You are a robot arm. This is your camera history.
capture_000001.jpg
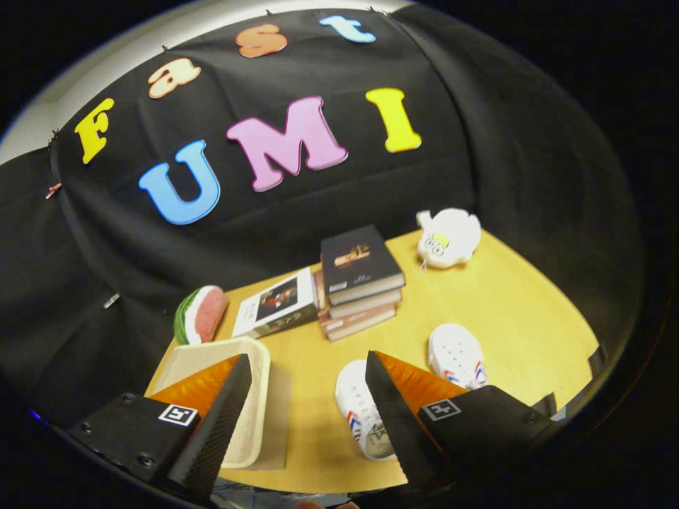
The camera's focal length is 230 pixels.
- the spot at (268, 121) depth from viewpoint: 648 mm
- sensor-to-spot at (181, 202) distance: 724 mm
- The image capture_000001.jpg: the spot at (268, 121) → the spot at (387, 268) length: 675 mm
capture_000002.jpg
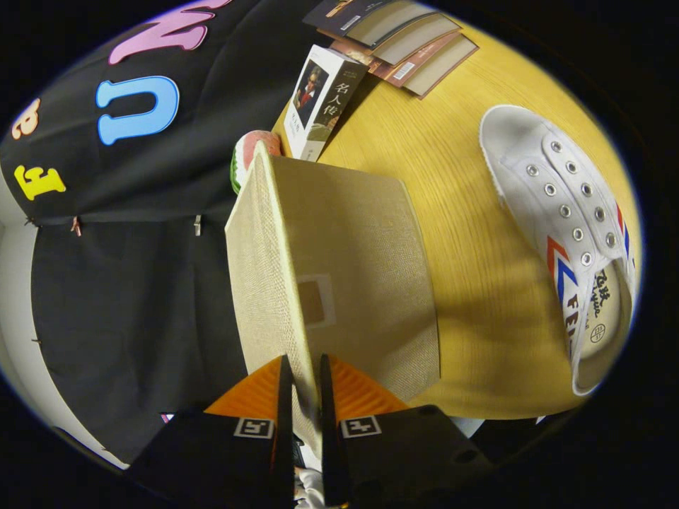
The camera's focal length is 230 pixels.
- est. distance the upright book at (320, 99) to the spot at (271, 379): 393 mm
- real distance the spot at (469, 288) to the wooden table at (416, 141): 202 mm
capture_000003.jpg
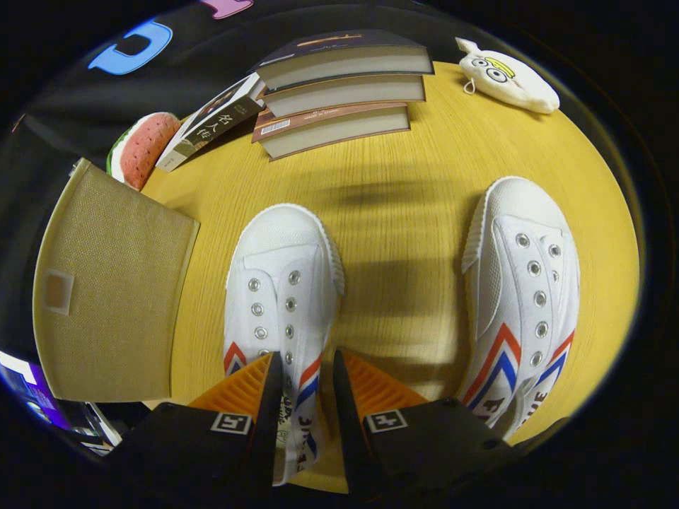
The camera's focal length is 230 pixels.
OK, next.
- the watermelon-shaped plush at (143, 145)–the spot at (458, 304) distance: 654 mm
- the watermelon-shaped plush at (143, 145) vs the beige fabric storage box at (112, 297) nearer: the beige fabric storage box
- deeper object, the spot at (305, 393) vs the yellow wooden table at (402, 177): the yellow wooden table at (402, 177)
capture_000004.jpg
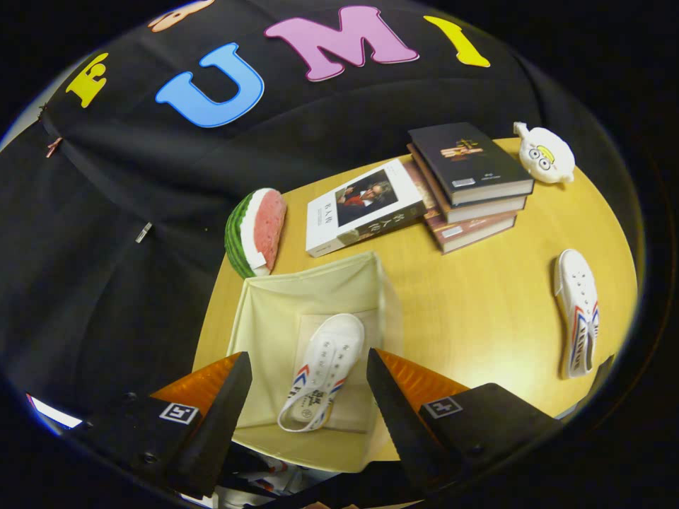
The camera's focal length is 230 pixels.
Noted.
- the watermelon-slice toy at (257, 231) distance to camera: 515 mm
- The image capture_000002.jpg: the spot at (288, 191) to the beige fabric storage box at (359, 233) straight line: 69 mm
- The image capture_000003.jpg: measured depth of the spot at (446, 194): 181 mm
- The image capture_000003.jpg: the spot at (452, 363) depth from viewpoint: 140 mm
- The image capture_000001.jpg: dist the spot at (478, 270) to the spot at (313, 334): 467 mm
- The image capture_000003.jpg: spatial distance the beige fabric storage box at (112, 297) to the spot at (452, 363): 305 mm
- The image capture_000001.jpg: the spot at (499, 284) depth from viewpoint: 465 mm
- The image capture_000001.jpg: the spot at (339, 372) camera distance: 412 mm
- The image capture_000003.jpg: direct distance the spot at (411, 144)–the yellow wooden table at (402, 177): 52 mm
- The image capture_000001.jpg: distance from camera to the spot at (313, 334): 529 mm
